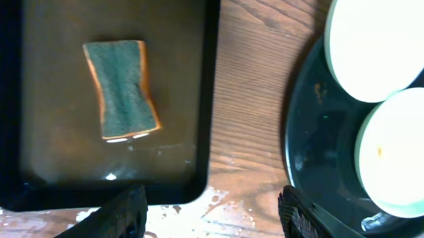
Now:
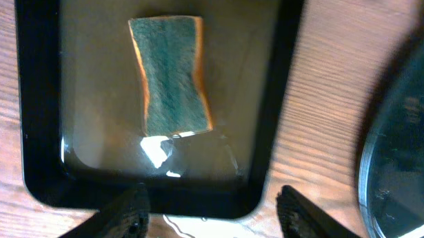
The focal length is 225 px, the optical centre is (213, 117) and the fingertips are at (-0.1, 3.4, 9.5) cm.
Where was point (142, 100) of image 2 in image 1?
[98, 108]
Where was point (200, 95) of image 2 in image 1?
[147, 100]
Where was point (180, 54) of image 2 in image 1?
[128, 69]
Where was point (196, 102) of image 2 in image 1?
[144, 106]
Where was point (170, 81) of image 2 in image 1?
[121, 90]
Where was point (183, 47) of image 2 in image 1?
[130, 63]
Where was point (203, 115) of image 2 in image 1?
[150, 116]
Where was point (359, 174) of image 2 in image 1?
[285, 157]
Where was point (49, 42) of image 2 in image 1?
[10, 64]
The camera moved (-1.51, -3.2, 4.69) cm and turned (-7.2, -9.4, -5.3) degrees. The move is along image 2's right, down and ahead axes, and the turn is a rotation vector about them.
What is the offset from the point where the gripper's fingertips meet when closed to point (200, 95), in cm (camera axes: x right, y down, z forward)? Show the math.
Same point in image 1: (147, 100)
Lens distortion: small
Corrected for the turn = (147, 100) rotated by (7.2, 9.4, 5.3) degrees = (188, 68)
Disparity in y = 68 - 95 = -27 px
Pixels from centre = 68 - 117 = -49 px
Depth = (focal length · move down - pixels from centre · move ahead) / disparity = (225 · (-3.2) - (-49) · 4.69) / (-27) = (-720 - (-229.81)) / (-27) = -490.19 / (-27) = 18.2 cm
Right of the camera = (x - centre x) · depth / focal length = (200 - 213) · 18.2 / 225 = -1.1 cm
Down from the camera = (y - centre y) · depth / focal length = (95 - 117) · 18.2 / 225 = -1.8 cm
From the fingertips = (right, down, depth) - fingertips = (-1.1, -1.8, 18.2) - (-0.1, 3.4, 9.5) = (-1.0, -5.2, 8.7) cm
If I closed now, would that point be between the fingertips? no
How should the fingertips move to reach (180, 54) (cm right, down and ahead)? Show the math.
Same point in image 1: (128, 69)
Lens distortion: small
Corrected for the turn = (128, 69) rotated by (7.2, 9.4, 5.3) degrees = (172, 35)
Disparity in y = 35 - 54 = -19 px
Pixels from centre = 35 - 117 = -82 px
Depth = (focal length · move down - pixels from centre · move ahead) / disparity = (225 · (-3.2) - (-82) · 4.69) / (-19) = (-720 - (-384.58)) / (-19) = -335.42 / (-19) = 17.7 cm
Right of the camera = (x - centre x) · depth / focal length = (180 - 213) · 17.7 / 225 = -2.6 cm
Down from the camera = (y - centre y) · depth / focal length = (54 - 117) · 17.7 / 225 = -5.0 cm
From the fingertips = (right, down, depth) - fingertips = (-2.6, -5.0, 17.7) - (-0.1, 3.4, 9.5) = (-2.5, -8.4, 8.2) cm
If I closed now, would that point be between the fingertips? no
